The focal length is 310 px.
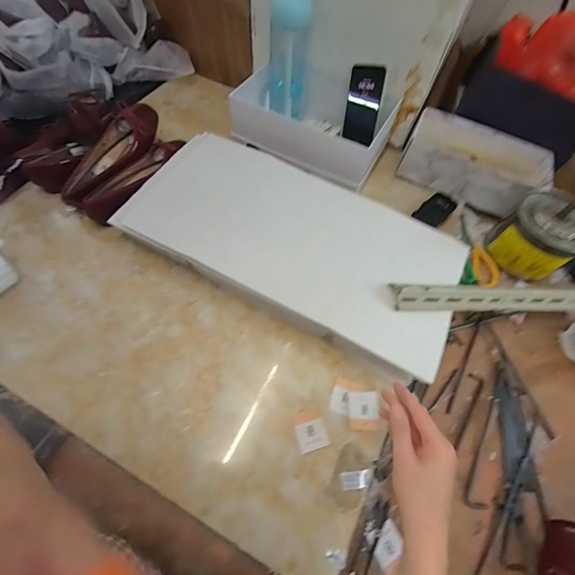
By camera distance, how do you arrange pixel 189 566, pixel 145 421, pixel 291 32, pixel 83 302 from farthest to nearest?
pixel 291 32 → pixel 83 302 → pixel 145 421 → pixel 189 566

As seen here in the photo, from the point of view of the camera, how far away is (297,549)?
382 millimetres

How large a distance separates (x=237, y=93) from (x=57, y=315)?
0.53 m

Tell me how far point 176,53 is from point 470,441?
1.04 meters

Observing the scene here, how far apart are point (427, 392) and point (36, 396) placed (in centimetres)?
57.8

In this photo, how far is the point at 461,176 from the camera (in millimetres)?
625

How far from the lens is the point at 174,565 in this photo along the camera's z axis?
370 millimetres

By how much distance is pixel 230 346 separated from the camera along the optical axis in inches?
19.42

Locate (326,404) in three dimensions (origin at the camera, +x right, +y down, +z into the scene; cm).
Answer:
(5.8, 17.3, 46.0)

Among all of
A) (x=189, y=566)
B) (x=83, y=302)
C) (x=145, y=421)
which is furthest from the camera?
(x=83, y=302)

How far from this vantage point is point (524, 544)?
0.42 m

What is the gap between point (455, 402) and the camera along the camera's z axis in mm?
488

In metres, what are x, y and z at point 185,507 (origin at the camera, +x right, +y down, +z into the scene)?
(-0.128, 0.278, 0.395)

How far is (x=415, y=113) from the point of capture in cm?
65.0

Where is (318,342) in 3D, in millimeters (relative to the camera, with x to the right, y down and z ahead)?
(49, 88, 498)

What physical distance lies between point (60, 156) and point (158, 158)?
0.18 metres

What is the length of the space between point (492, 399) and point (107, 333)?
2.047 ft

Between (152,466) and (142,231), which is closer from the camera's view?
(152,466)

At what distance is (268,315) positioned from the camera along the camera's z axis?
0.51 meters

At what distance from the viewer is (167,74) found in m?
0.81

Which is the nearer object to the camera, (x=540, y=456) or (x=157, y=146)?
(x=540, y=456)

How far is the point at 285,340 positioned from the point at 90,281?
13.71 inches

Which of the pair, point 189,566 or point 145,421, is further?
point 145,421
